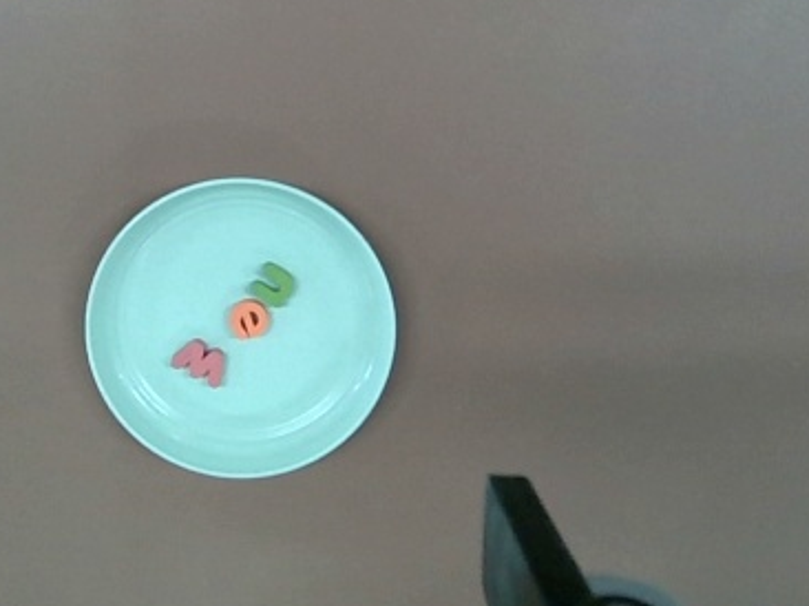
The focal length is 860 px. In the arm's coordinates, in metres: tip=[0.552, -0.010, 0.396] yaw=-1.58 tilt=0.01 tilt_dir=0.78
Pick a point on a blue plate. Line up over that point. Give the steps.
Blue plate: at (303, 383)
Where the gripper would land: (280, 210)
Gap right in the image ≈ 0.013 m
Gap up in the image ≈ -0.118 m
Image right, in the arm's axes = (cos(yaw), sin(yaw)) = (cos(-1.58), sin(-1.58)) = (-0.009, -1.000)
Image up, in the arm's axes = (-sin(yaw), cos(yaw)) = (1.000, -0.009)
Move = gap right × image right + gap up × image up = 0.013 × (-0.009, -1.000) + (-0.118) × (1.000, -0.009) = (-0.118, -0.012) m
Target = tip + move = (0.552, -0.010) + (-0.118, -0.012) = (0.434, -0.022) m
Distance to move = √((-0.118)² + (-0.012)²) = 0.119 m
Lined up to begin with (within 0.02 m)? 0.119 ≥ 0.02, so no
